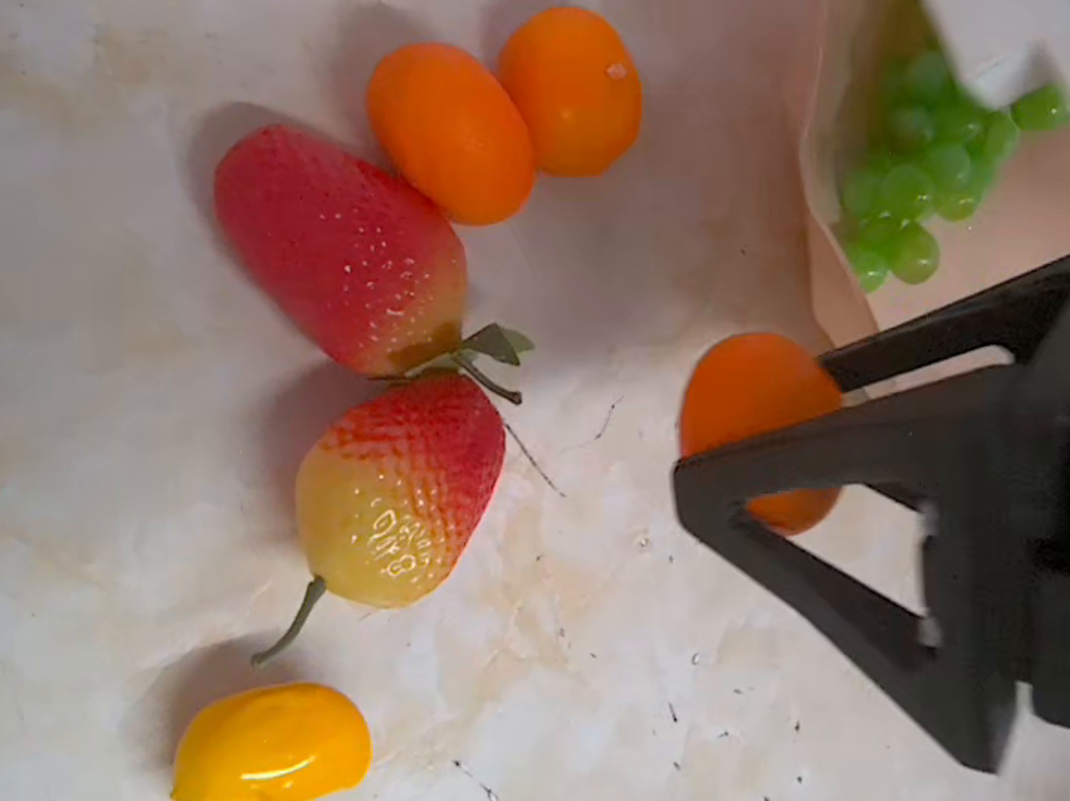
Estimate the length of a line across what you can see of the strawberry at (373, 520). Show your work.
Real span ~ 3.7 cm
Edge pixels: (295, 502), (465, 541)
Span in the image = sqrt((465 - 295)**2 + (541 - 502)**2) = 174 px
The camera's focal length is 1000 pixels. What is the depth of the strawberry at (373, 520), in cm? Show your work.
Depth = focal length * real span / span in the image = 1000 * 3.7 / 174 = 21.3 cm
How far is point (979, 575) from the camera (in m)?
0.16
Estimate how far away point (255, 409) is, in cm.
22.1
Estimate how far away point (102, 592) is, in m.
0.20
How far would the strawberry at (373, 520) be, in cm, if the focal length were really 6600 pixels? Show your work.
Depth = focal length * real span / span in the image = 6600 * 3.7 / 174 = 140.3 cm
